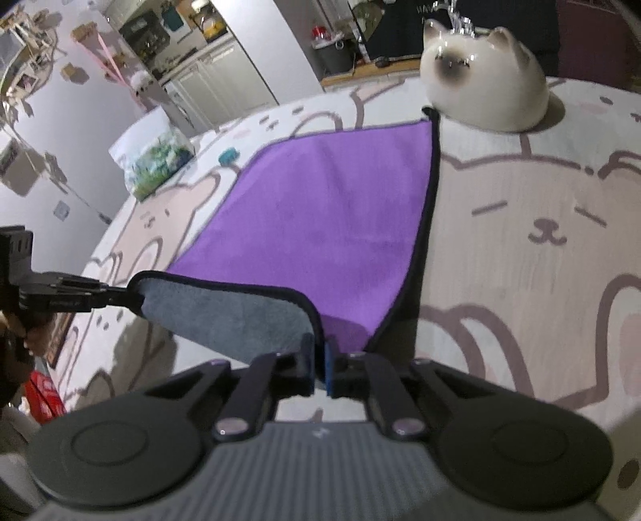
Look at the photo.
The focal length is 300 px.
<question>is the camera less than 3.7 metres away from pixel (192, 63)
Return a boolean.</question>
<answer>true</answer>
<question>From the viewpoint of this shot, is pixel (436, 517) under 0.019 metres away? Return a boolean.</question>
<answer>false</answer>
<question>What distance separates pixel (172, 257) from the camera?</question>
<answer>approx. 0.396 metres</answer>
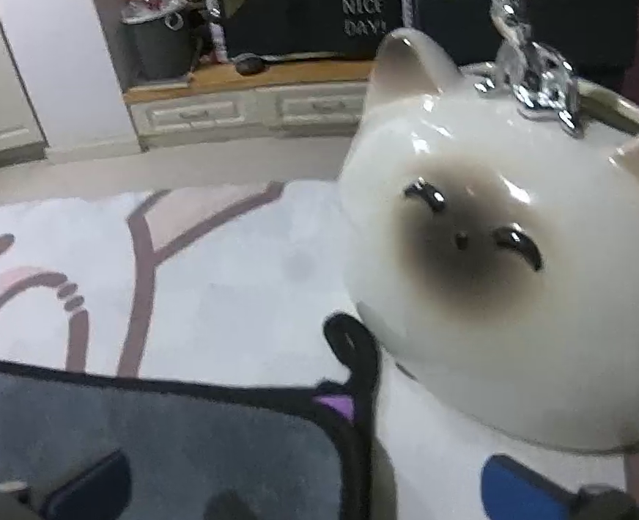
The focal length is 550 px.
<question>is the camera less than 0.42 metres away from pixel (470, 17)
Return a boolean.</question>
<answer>false</answer>
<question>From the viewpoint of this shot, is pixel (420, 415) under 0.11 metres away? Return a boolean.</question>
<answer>false</answer>
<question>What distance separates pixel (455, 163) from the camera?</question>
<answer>approx. 0.163 metres</answer>
